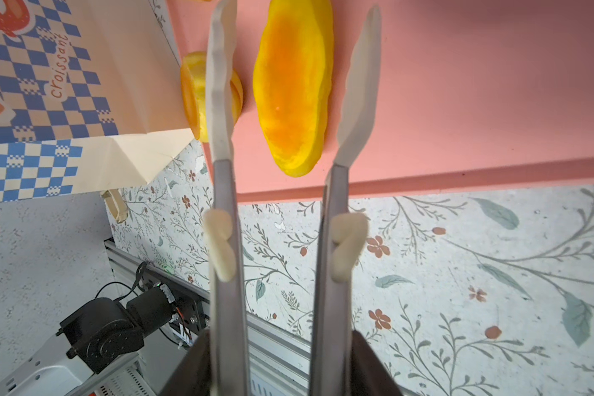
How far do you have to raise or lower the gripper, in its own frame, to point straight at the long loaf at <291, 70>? up by 6.7 cm
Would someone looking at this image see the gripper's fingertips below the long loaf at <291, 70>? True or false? true
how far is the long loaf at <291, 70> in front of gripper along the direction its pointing about 14.0 cm
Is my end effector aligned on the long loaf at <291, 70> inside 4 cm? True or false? false
